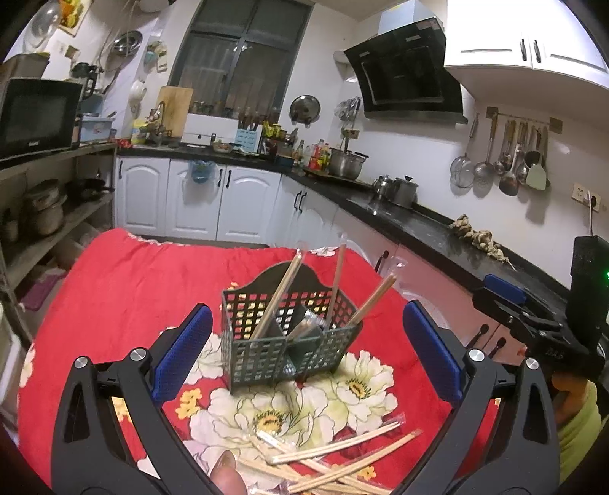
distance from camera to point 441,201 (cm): 108.8
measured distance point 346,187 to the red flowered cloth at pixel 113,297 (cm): 126.0
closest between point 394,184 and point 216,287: point 216,287
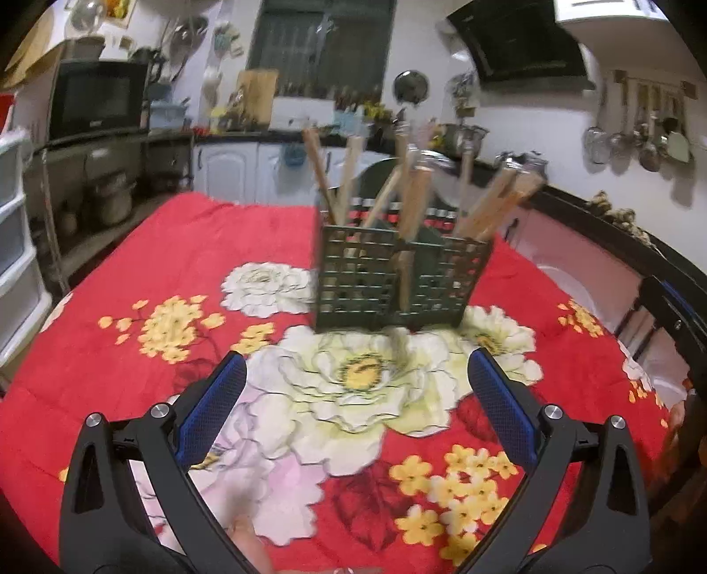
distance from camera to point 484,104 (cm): 139.9
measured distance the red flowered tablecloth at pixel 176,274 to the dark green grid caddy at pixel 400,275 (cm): 27.1
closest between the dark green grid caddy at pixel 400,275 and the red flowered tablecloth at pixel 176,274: dark green grid caddy
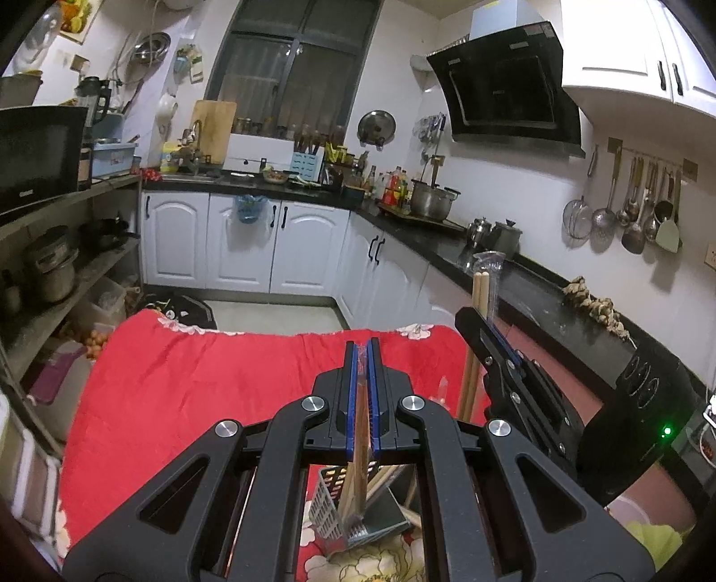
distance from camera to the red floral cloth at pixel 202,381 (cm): 37.2
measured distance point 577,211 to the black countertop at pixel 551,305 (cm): 48.3
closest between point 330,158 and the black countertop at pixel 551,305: black countertop at pixel 551,305
